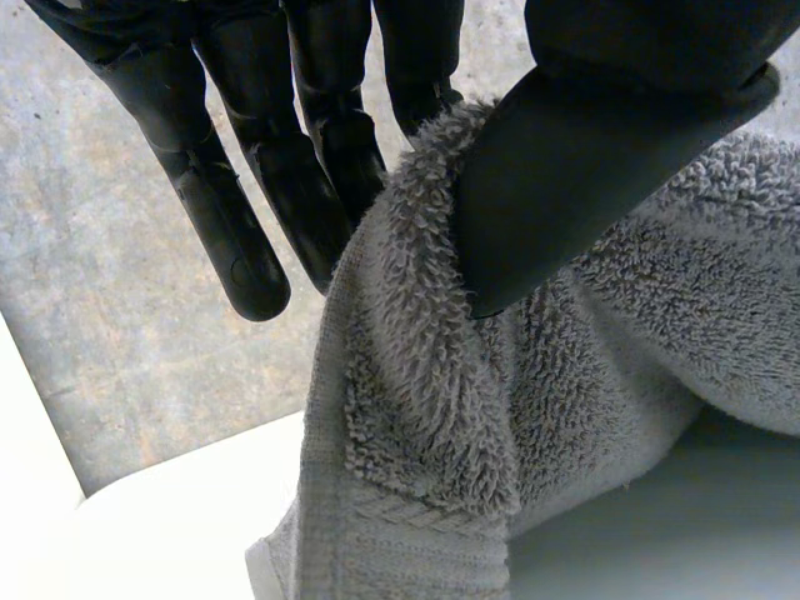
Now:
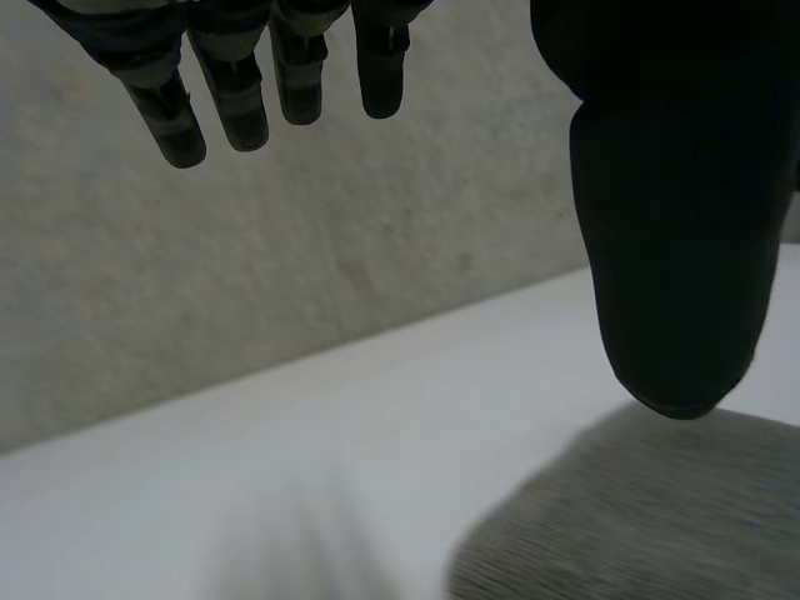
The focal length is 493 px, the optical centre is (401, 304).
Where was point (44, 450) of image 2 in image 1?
[194, 459]
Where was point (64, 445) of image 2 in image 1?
[211, 454]
